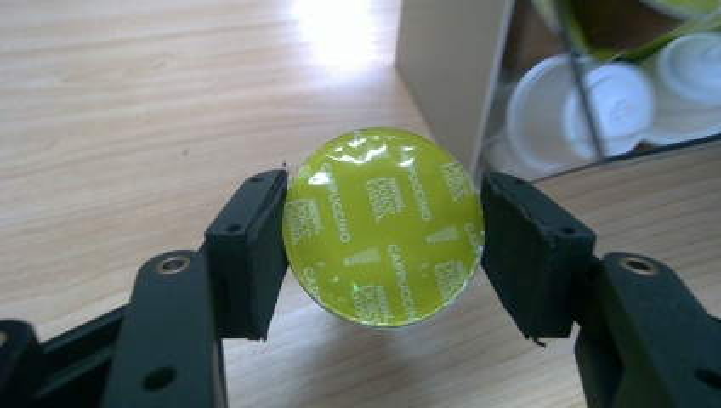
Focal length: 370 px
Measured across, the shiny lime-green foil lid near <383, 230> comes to 4.8 centimeters.
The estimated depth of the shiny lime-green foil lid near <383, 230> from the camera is 8.5 centimeters.
